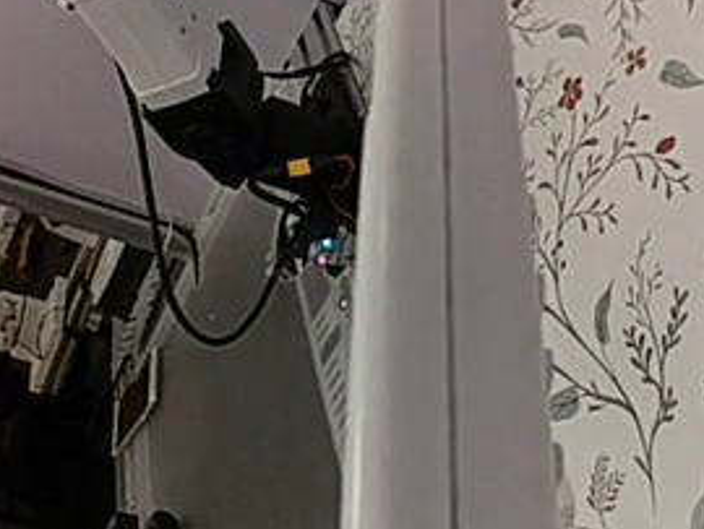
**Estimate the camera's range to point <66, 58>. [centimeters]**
79

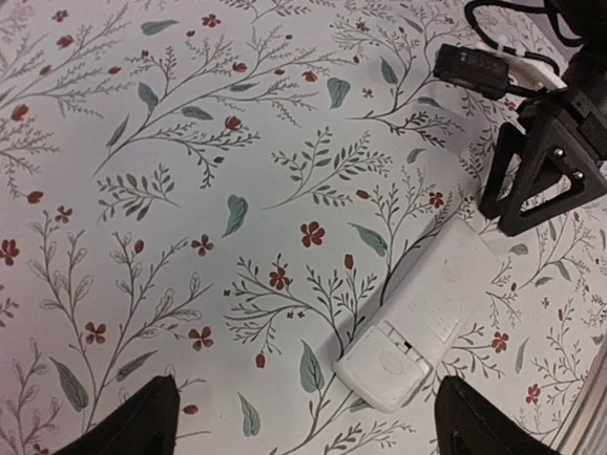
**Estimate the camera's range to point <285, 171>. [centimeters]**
23

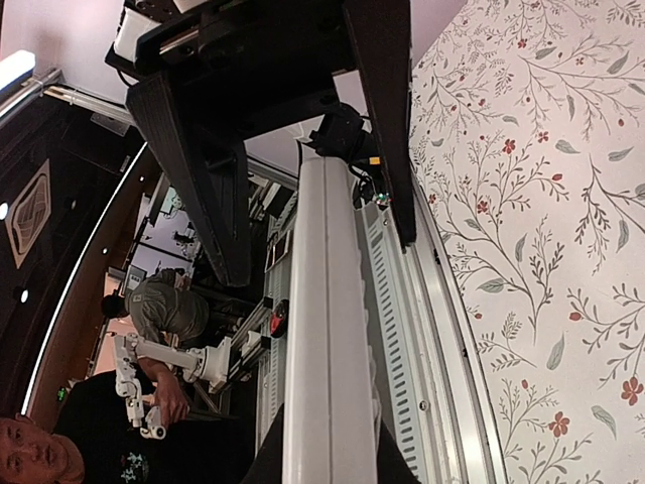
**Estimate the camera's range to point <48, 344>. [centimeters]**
336

